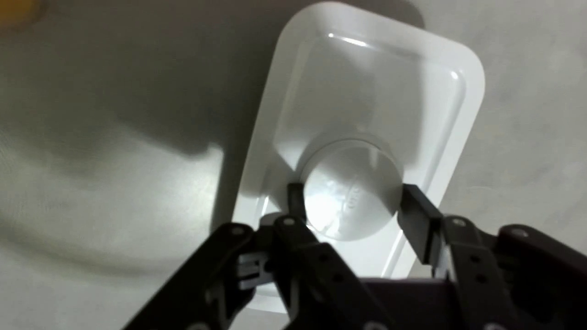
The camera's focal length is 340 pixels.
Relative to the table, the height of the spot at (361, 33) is 4.3 cm.
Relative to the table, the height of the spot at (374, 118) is 4.6 cm.
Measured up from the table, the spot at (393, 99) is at 4.7 cm.
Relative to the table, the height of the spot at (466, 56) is 5.4 cm.
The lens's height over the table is 18.2 cm.
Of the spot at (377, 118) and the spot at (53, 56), the spot at (377, 118) is higher.
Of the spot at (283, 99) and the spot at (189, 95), the spot at (283, 99) is higher.
